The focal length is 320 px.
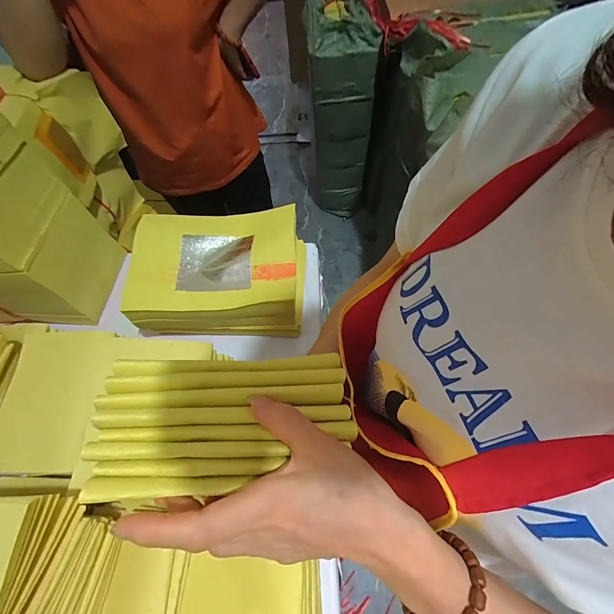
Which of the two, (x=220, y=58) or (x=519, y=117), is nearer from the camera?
(x=519, y=117)

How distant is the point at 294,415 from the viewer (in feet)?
0.639

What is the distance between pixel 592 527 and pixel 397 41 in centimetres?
149.0

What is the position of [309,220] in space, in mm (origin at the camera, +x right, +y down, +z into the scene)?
(14, -518, 1900)

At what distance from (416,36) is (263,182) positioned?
0.620 metres

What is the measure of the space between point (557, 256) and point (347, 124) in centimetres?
146.2

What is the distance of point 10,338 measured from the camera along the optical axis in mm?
443

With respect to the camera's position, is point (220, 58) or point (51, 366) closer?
point (51, 366)

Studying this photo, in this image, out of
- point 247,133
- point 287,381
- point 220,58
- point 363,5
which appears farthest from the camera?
point 363,5

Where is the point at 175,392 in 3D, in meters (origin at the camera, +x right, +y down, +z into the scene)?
(-0.086, 0.056, 0.207)

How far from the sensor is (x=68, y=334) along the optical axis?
1.280ft

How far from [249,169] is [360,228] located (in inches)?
36.83

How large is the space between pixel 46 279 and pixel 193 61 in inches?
23.68

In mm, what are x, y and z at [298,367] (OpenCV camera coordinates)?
(-6, 46, 236)

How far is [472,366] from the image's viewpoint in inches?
6.99

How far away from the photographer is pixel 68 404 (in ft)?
1.180

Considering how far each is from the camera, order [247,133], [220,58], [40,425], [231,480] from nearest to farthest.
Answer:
1. [231,480]
2. [40,425]
3. [220,58]
4. [247,133]

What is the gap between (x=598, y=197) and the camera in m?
0.137

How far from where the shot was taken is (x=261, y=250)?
48.6 cm

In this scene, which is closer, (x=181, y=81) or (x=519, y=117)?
(x=519, y=117)

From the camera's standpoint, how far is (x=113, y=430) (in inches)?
7.49

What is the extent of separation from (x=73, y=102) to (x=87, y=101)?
1.12 inches

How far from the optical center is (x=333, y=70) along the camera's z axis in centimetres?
114.0
